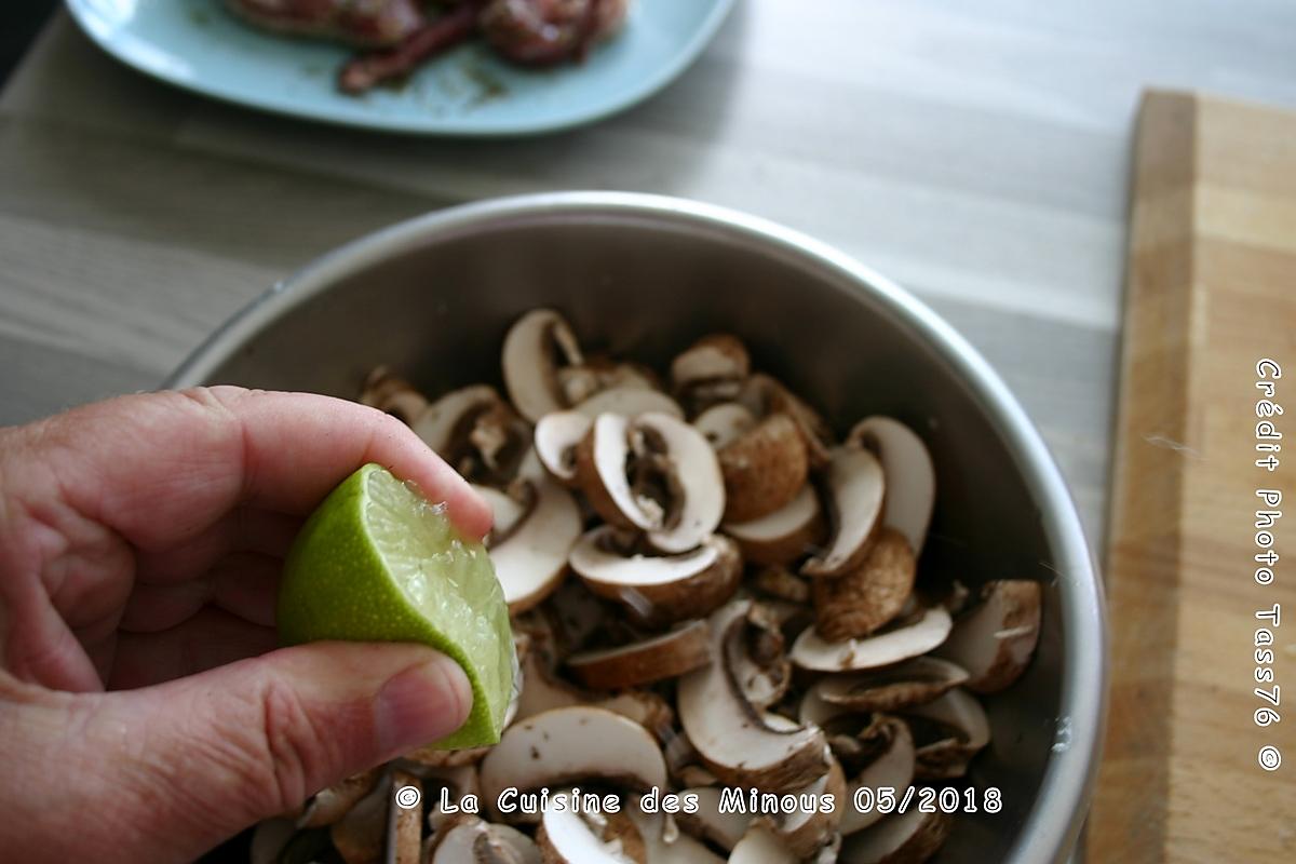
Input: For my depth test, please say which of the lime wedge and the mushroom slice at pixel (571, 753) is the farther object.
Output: The mushroom slice.
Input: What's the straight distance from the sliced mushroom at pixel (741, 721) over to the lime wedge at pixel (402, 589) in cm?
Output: Approximately 9.2 cm.
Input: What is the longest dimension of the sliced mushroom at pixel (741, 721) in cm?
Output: Approximately 4.0 cm.
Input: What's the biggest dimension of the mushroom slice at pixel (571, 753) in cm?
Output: Approximately 3.7 cm.
